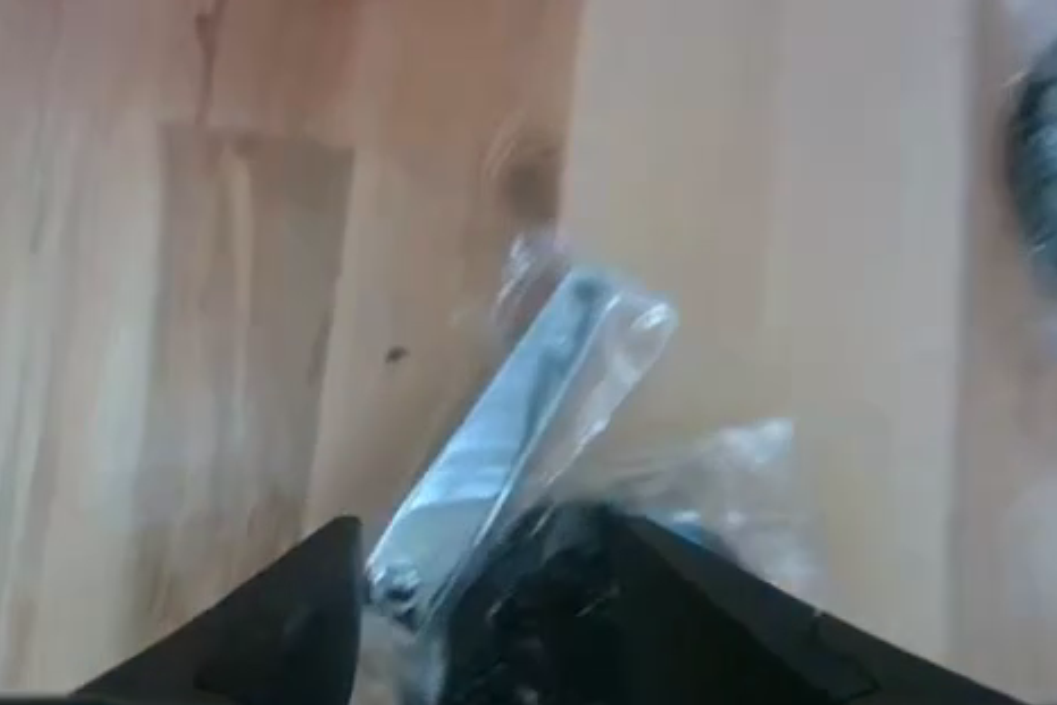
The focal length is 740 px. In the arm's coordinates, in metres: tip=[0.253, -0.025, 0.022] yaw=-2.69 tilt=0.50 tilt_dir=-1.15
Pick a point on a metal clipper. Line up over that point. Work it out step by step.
Metal clipper: at (522, 443)
Spot straight below the gripper: (487, 540)
Gap right in the image ≈ 0.006 m
Gap up in the image ≈ 0.018 m
Image right, in the arm's axes = (cos(yaw), sin(yaw)) = (cos(-2.69), sin(-2.69)) = (-0.900, -0.436)
Image up, in the arm's axes = (-sin(yaw), cos(yaw)) = (0.436, -0.900)
Move = gap right * image right + gap up * image up = 0.006 * (-0.900, -0.436) + 0.018 * (0.436, -0.900) = (0.002, -0.019) m
Target = tip + move = (0.253, -0.025) + (0.002, -0.019) = (0.255, -0.044) m
Length of the move = sqrt(0.002^2 + (-0.019)^2) = 0.019 m
Lined up before moving (within 0.02 m)? 0.019 < 0.02, so yes
